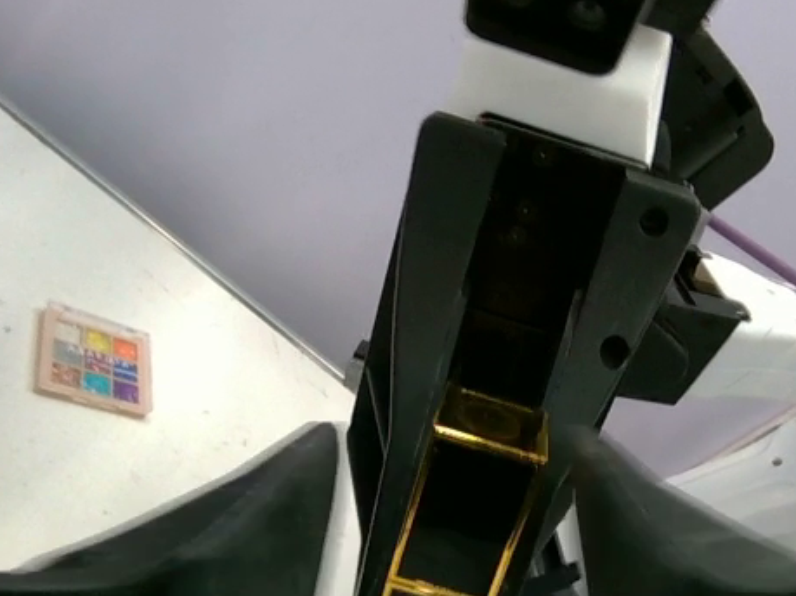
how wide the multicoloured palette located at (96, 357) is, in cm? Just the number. 7.5
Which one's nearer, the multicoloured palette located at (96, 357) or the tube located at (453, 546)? tube
